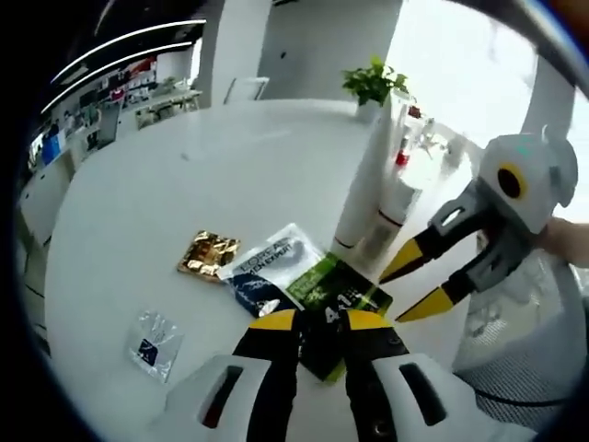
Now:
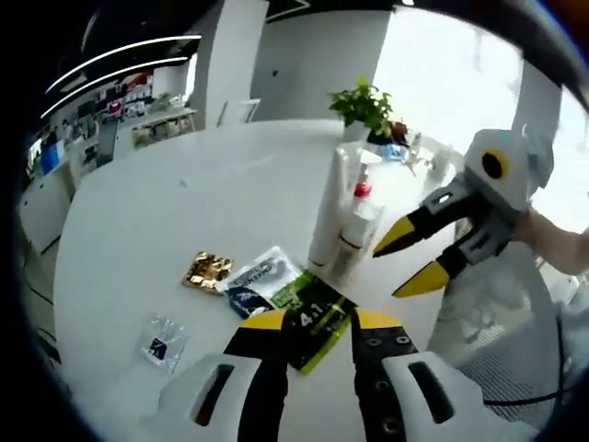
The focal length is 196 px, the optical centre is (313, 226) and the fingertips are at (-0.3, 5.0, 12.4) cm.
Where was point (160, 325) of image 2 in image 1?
[149, 322]
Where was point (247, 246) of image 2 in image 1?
[256, 224]
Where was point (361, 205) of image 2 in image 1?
[403, 174]
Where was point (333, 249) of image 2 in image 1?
[366, 227]
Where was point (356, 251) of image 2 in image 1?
[396, 230]
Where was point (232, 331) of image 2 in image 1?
[240, 329]
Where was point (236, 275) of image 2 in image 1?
[243, 259]
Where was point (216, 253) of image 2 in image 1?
[219, 233]
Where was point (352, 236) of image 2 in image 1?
[393, 210]
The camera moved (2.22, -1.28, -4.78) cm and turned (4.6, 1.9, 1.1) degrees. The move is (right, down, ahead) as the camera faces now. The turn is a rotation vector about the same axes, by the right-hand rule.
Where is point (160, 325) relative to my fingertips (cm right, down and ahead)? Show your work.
Match in image 1: (149, 322)
Lens distortion: large, but it has little effect on this depth
With the camera's turn undone = (149, 322) rotated by (-4.6, -1.9, -1.1) degrees = (132, 349)
Disparity in x = 132 - 160 = -28 px
Pixels from centre = 132 - 313 = -181 px
Depth = (focal length * move right - pixels from centre * move ahead) / disparity = (196 * 2.22 - (-181) * (-4.78)) / (-28) = (435.12 - 865.18) / (-28) = -430.06 / (-28) = 15.4 cm
Right of the camera ~ -18.1 cm
Down from the camera ~ 11.6 cm
From the fingertips = (right, down, depth) - fingertips = (-18.1, 11.6, 15.4) - (-0.3, 5.0, 12.4) = (-17.8, 6.6, 3.0) cm
Between the fingers? no
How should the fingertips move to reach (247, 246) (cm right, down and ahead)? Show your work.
Match in image 1: (256, 224)
Lens distortion: small
With the camera's turn undone = (256, 224) rotated by (-4.6, -1.9, -1.1) degrees = (249, 241)
Disparity in y = 241 - 246 = -5 px, too small to triangulate
Estimated depth ~ 29.6 cm
Right of the camera ~ -10.5 cm
Down from the camera ~ 3.1 cm
From the fingertips = (right, down, depth) - fingertips = (-10.5, 3.1, 29.6) - (-0.3, 5.0, 12.4) = (-10.2, -1.9, 17.2) cm
Between the fingers? no
